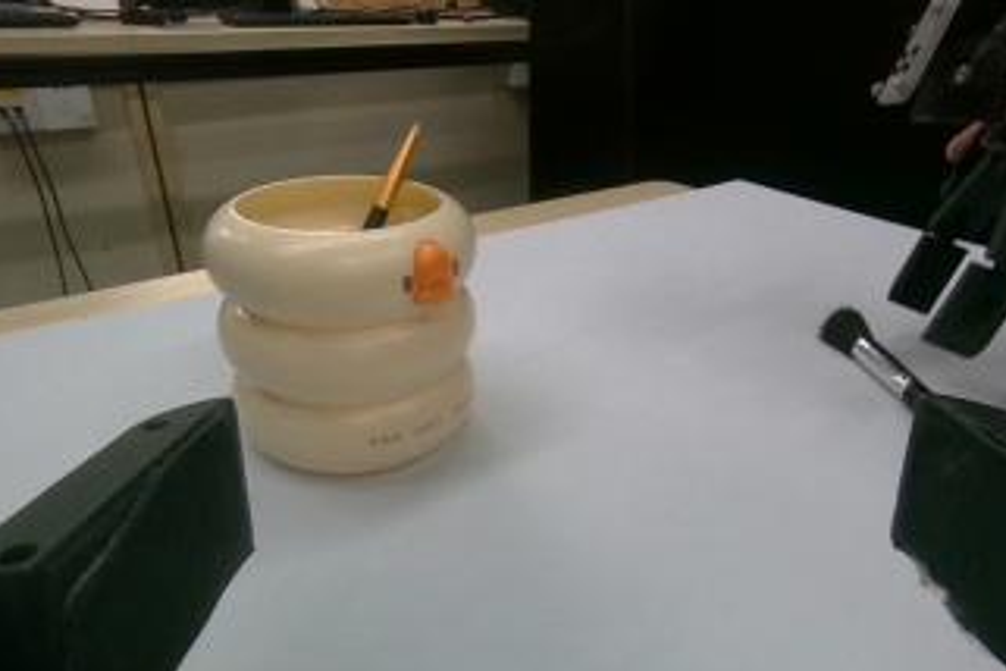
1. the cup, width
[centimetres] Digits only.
9.6
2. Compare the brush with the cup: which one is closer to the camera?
cup
